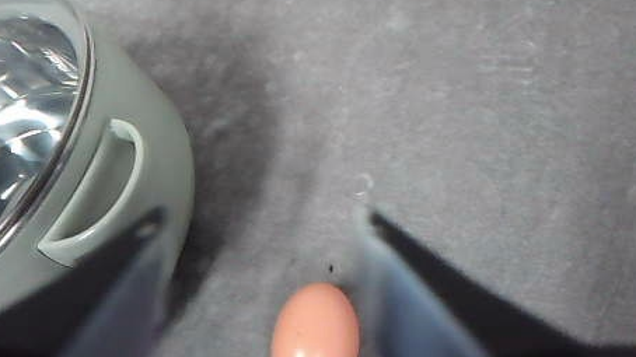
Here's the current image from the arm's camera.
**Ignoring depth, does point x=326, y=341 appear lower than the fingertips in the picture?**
yes

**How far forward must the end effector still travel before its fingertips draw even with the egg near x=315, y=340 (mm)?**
127 mm

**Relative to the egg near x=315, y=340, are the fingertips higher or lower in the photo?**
higher

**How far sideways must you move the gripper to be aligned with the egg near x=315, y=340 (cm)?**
right 2.6 cm

